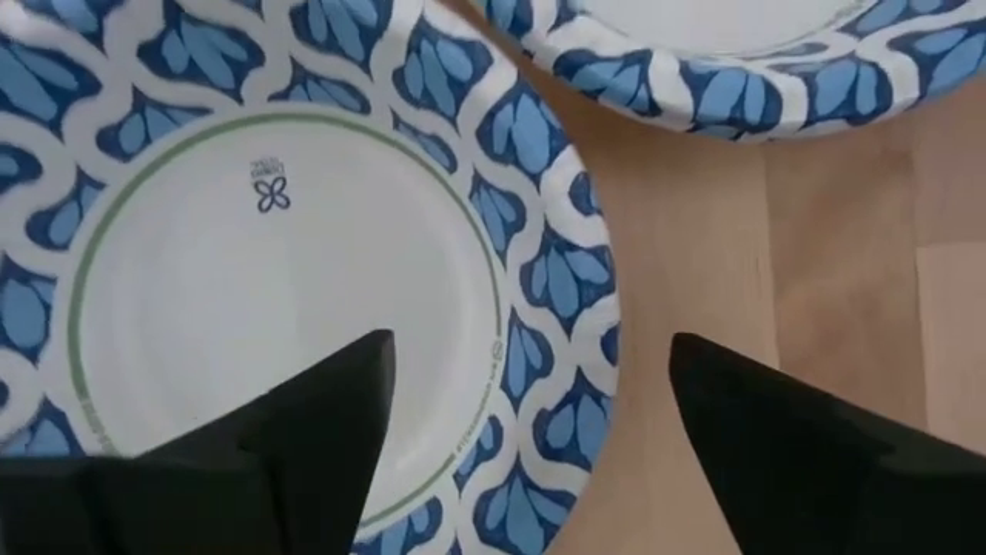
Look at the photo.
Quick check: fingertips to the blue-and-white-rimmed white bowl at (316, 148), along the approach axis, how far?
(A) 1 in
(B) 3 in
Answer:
B
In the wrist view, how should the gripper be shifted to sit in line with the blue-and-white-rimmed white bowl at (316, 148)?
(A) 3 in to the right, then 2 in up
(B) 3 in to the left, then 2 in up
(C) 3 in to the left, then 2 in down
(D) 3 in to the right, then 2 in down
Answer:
B
